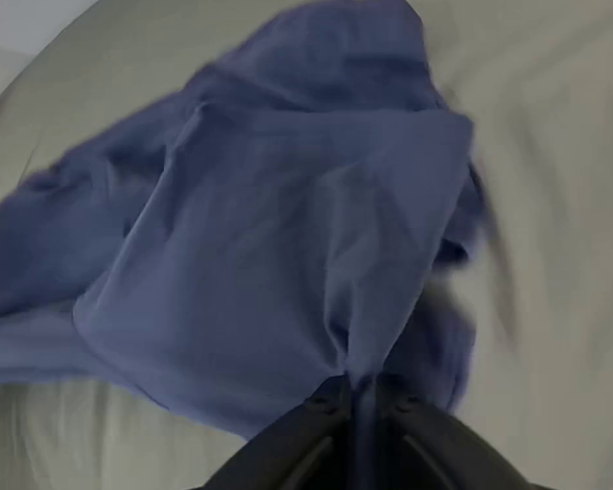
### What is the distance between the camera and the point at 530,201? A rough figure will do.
Around 0.16 meters.

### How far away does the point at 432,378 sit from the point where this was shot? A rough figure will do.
Around 0.15 meters.

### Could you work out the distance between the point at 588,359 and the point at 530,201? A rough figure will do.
Around 0.08 meters.

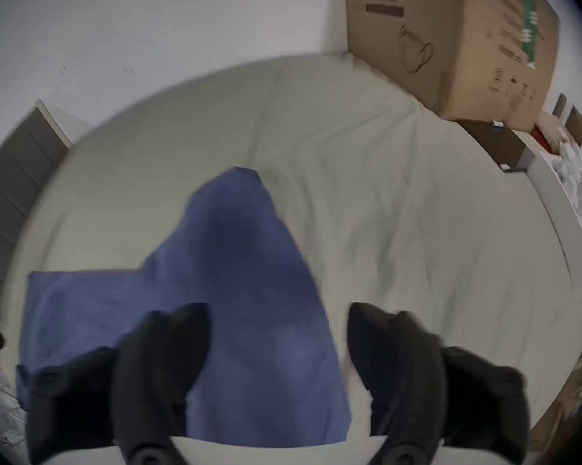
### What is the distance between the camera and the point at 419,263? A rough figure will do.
Around 0.19 meters.

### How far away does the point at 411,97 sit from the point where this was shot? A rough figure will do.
Around 0.37 meters.

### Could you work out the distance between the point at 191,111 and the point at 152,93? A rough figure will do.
Around 0.49 meters.

